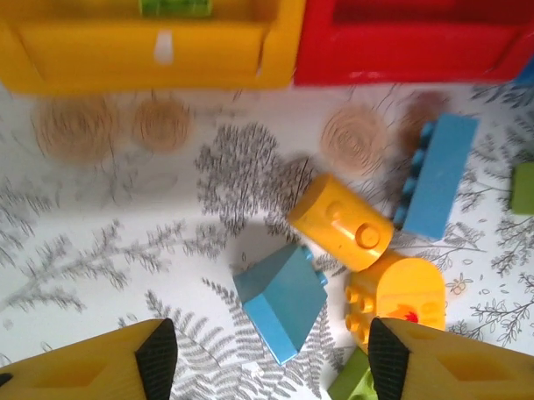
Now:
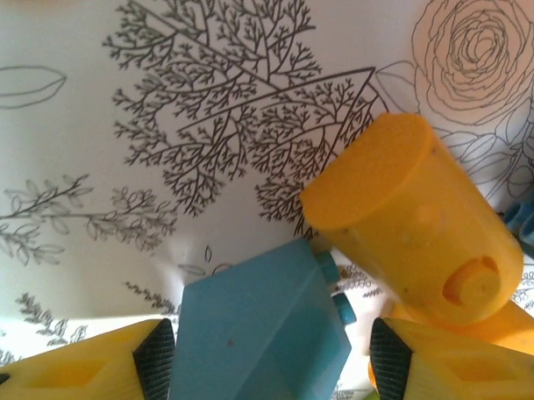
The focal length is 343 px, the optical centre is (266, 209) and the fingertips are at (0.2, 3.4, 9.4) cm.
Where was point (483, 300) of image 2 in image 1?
[374, 245]
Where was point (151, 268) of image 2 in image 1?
[215, 269]
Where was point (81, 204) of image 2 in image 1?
[181, 236]
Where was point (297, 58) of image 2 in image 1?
[274, 157]
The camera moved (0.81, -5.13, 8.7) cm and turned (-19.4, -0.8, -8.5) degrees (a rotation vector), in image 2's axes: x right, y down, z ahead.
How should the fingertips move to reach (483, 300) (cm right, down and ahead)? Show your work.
Match in image 1: (374, 245)
Lens distortion: small
With the camera's turn undone = (374, 245) rotated by (19.4, 0.8, 8.5) degrees = (383, 144)
Shift in y = 144 - 300 = -156 px
Pixels from centre = 144 - 209 = -65 px
Depth = (focal length * move down - pixels from centre * move ahead) / shift = (343 * (-5.13) - (-65) * 8.7) / (-156) = (-1759.59 - (-565.5)) / (-156) = -1194.09 / (-156) = 7.7 cm
Right of the camera = (x - centre x) * depth / focal length = (483 - 266) * 7.7 / 343 = 4.9 cm
Down from the camera = (y - centre y) * depth / focal length = (300 - 209) * 7.7 / 343 = 2.0 cm
From the fingertips = (right, down, depth) - fingertips = (4.9, 2.0, 7.7) - (0.2, 3.4, 9.4) = (4.7, -1.4, -1.7) cm
Between the fingers? no
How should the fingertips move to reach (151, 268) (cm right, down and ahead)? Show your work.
Match in image 1: (215, 269)
Lens distortion: small
With the camera's turn undone = (215, 269) rotated by (19.4, 0.8, 8.5) degrees = (220, 144)
Shift in y = 144 - 268 = -124 px
Pixels from centre = 144 - 209 = -65 px
Depth = (focal length * move down - pixels from centre * move ahead) / shift = (343 * (-5.13) - (-65) * 8.7) / (-124) = (-1759.59 - (-565.5)) / (-124) = -1194.09 / (-124) = 9.6 cm
Right of the camera = (x - centre x) * depth / focal length = (151 - 266) * 9.6 / 343 = -3.2 cm
Down from the camera = (y - centre y) * depth / focal length = (268 - 209) * 9.6 / 343 = 1.7 cm
From the fingertips = (right, down, depth) - fingertips = (-3.2, 1.7, 9.6) - (0.2, 3.4, 9.4) = (-3.4, -1.7, 0.2) cm
Between the fingers? maybe
